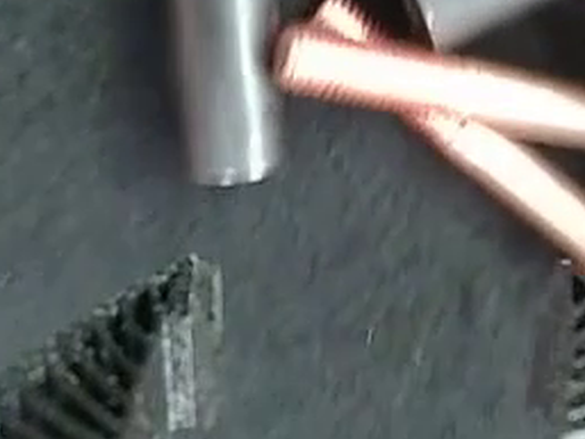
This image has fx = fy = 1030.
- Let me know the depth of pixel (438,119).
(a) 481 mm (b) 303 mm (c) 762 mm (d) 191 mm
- d
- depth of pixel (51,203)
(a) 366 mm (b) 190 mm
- b
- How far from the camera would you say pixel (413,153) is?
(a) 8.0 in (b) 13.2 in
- a
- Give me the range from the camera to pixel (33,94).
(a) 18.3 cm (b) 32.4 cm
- a
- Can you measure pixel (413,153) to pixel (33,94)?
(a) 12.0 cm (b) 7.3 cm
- b
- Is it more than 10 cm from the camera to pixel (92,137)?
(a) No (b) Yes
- b
